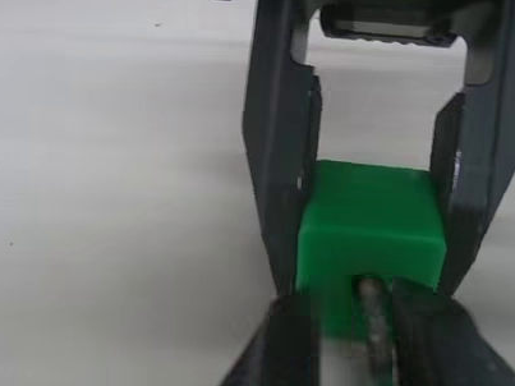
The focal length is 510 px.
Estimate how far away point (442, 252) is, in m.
0.095
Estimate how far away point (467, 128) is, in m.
0.100
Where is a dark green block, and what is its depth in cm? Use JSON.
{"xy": [371, 223], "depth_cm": 9.7}
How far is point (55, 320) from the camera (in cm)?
11.5
